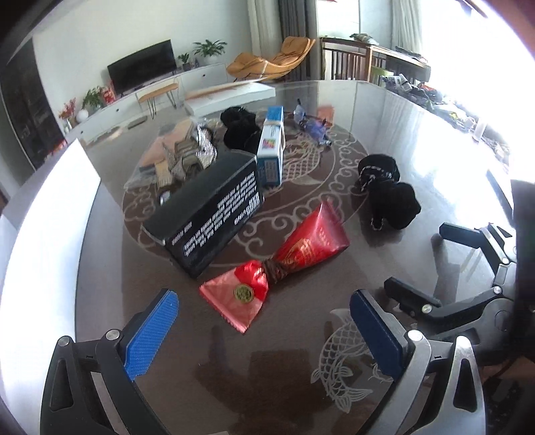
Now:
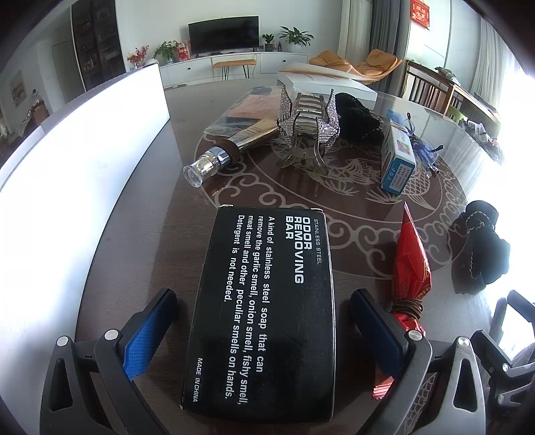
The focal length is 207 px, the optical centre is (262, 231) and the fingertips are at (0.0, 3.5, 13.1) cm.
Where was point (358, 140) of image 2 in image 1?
[245, 147]
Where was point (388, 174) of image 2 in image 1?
[261, 172]
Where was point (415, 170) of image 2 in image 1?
[303, 152]
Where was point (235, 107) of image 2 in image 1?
[145, 155]
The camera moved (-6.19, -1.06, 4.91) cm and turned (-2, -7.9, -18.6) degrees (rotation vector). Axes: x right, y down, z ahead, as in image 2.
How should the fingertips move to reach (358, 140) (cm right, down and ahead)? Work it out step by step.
Same point in image 1: (245, 147)
Lens distortion: too large to triangulate
Depth by eye ≈ 19.9 cm
Right of the camera ≈ 11.0 cm
Down from the camera ≈ -10.4 cm
From the fingertips = (right, down, depth) - fingertips = (11.0, -10.4, 19.9) - (0.0, 3.5, 13.1) = (11.0, -13.9, 6.8) cm
Would the fingertips close on that exact spot? no
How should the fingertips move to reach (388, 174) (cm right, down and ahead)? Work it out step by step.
Same point in image 1: (261, 172)
Lens distortion: too large to triangulate
Depth by eye ≈ 14.6 cm
Right of the camera ≈ 10.7 cm
Down from the camera ≈ -4.8 cm
From the fingertips = (right, down, depth) - fingertips = (10.7, -4.8, 14.6) - (0.0, 3.5, 13.1) = (10.7, -8.3, 1.5) cm
Would the fingertips close on that exact spot? no
